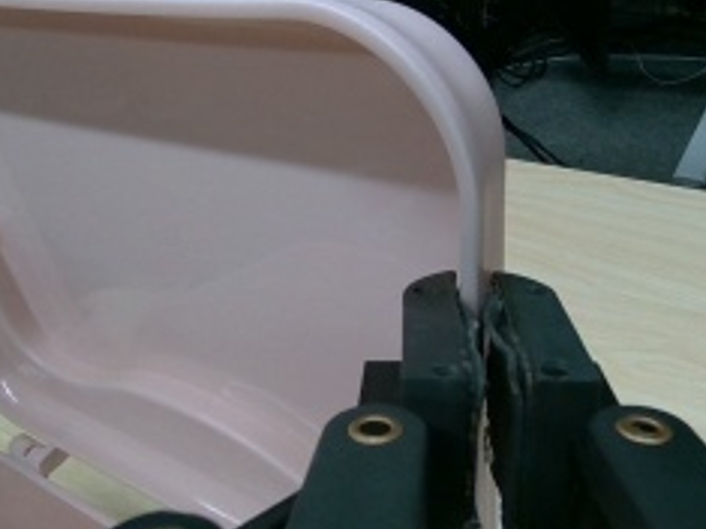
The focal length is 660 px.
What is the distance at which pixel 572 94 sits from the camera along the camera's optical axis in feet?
5.810

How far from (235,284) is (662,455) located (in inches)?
5.47

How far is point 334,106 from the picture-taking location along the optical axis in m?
0.128

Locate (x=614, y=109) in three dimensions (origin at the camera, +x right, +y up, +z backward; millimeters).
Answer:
(689, 408, -1671)

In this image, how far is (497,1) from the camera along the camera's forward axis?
1974 mm

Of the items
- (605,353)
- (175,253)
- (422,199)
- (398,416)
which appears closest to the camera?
(398,416)

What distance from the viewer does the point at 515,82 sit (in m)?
1.870

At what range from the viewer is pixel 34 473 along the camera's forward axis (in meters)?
0.246

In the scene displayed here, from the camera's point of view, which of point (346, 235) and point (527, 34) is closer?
point (346, 235)

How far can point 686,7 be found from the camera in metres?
1.866

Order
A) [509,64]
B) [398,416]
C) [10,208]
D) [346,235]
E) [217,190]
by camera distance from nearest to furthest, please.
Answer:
[398,416] → [346,235] → [217,190] → [10,208] → [509,64]

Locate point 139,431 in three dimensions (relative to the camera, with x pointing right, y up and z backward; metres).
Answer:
(-0.072, -0.057, -0.227)

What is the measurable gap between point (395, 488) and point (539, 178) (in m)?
0.481

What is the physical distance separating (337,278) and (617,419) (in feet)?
0.325

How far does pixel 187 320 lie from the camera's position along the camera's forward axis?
205 mm

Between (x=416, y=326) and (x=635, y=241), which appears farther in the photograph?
(x=635, y=241)

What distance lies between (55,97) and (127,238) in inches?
1.70

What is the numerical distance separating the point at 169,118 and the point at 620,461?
14.3cm

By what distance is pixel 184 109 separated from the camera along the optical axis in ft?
0.547

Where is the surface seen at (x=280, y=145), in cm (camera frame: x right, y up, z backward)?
(-1.6, 2.6, -14.9)

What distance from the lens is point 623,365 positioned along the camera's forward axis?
14.35 inches

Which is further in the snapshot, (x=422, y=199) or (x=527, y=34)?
(x=527, y=34)

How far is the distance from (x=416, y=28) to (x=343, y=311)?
8.5cm
